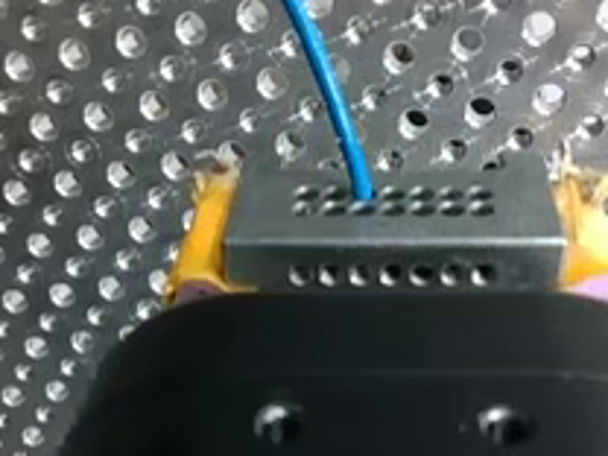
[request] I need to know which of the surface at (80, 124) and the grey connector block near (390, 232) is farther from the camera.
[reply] surface at (80, 124)
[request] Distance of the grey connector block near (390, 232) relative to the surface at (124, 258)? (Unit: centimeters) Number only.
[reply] 21.1
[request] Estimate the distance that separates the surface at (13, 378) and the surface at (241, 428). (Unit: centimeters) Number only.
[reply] 29.5
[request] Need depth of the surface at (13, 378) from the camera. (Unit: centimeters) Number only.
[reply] 34.8
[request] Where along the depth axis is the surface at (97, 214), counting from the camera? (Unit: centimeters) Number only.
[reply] 30.6
